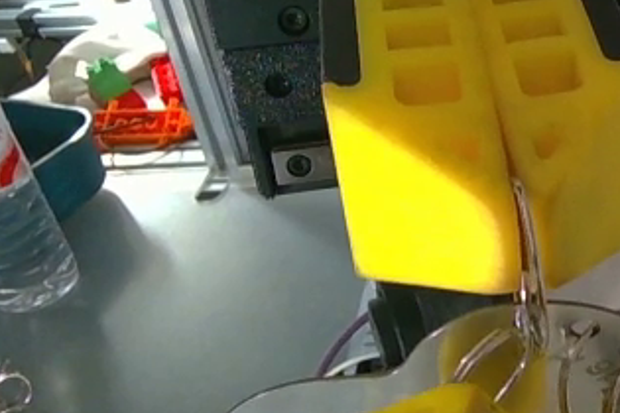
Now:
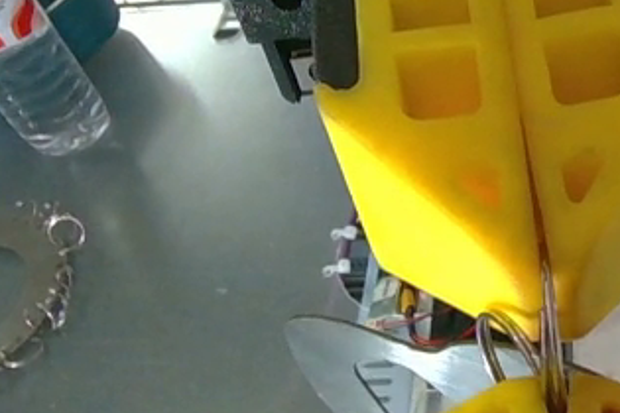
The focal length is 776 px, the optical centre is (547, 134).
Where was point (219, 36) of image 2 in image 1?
[201, 197]
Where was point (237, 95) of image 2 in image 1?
[211, 254]
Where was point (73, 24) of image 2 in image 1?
[57, 181]
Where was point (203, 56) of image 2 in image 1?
[183, 215]
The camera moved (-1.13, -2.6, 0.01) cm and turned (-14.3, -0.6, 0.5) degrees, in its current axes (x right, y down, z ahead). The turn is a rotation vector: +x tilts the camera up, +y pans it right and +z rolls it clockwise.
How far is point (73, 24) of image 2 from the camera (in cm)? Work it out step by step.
In image 1: (57, 181)
Lens distortion: too large to triangulate
Depth by eye ≈ 64.0 cm
